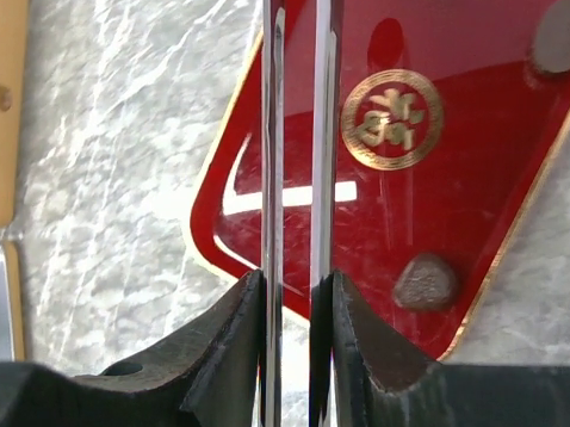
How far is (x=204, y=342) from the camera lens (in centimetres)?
8.9

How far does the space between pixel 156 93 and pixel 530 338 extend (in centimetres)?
26.7

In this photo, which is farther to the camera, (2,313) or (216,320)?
(2,313)

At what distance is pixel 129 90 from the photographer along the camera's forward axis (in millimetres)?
325

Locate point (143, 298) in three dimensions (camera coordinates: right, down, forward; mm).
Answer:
(-93, 57, 315)

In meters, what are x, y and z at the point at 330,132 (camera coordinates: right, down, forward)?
(0.015, -0.026, 0.153)

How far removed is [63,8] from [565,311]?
378mm

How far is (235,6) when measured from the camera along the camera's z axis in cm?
29.7

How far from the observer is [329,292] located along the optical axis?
133 millimetres

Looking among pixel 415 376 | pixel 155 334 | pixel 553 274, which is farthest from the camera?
pixel 155 334

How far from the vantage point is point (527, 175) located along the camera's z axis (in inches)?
8.93

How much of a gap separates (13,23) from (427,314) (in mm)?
345

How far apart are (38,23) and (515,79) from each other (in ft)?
1.083

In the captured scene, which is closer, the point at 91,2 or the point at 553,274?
the point at 553,274

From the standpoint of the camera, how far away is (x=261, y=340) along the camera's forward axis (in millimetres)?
137

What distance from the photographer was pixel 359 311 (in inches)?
4.15

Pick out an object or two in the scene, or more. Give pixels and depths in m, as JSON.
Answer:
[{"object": "red tray", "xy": [484, 61], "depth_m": 0.241}]

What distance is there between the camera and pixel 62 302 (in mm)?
340
